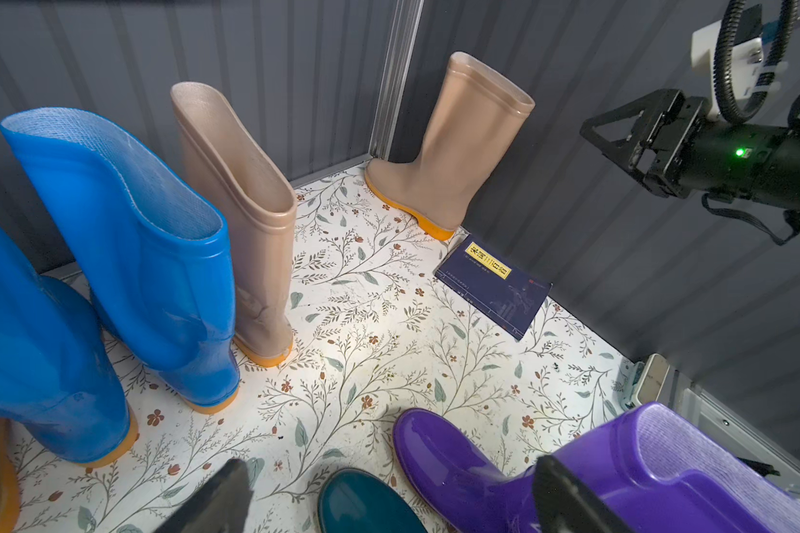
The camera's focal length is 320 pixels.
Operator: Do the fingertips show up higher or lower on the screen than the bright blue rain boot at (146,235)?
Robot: lower
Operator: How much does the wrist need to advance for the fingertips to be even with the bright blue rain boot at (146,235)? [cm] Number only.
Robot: 12
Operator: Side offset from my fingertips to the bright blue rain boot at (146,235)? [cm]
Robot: left by 14
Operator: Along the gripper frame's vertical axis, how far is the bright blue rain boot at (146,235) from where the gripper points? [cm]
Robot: up by 3
